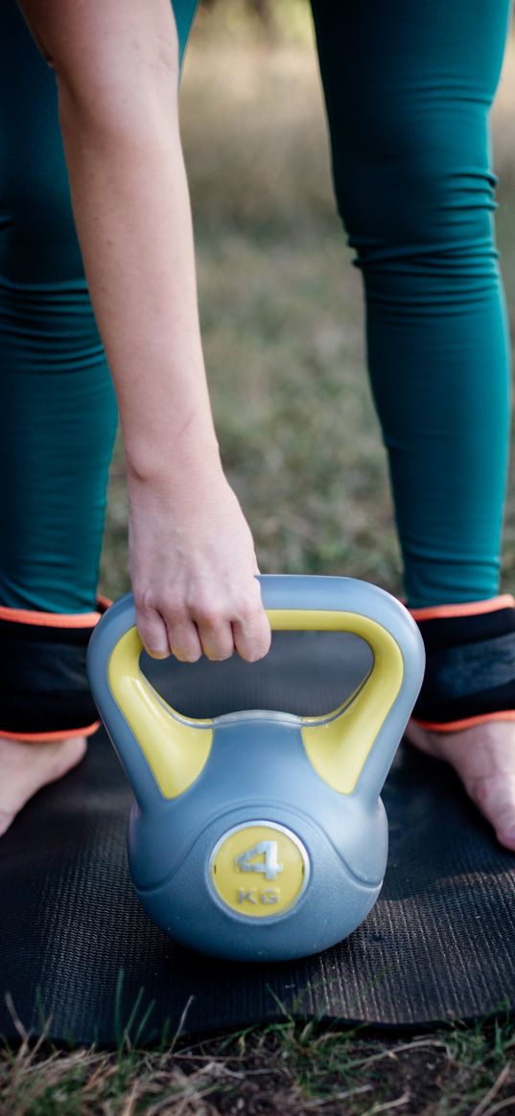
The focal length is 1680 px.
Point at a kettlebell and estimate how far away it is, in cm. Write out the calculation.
Pixel: (263, 783)
Edge pixels: (209, 953), (330, 579)
Size in the image = sqrt((330 - 209)^2 + (953 - 579)^2) = 393 px
Real size: about 23.9 cm
Distance = focal length * real size / size in the image = 1680 * 23.9 / 393 = 102.2 cm
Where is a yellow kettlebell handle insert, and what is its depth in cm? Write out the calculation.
Pixel: (318, 733)
Edge pixels: (128, 722), (399, 691)
Size in the image = sqrt((399 - 128)^2 + (722 - 691)^2) = 273 px
Real size: about 16.7 cm
Distance = focal length * real size / size in the image = 1680 * 16.7 / 273 = 102.8 cm
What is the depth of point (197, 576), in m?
0.971
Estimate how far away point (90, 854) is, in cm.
116.9
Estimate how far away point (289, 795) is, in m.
1.011
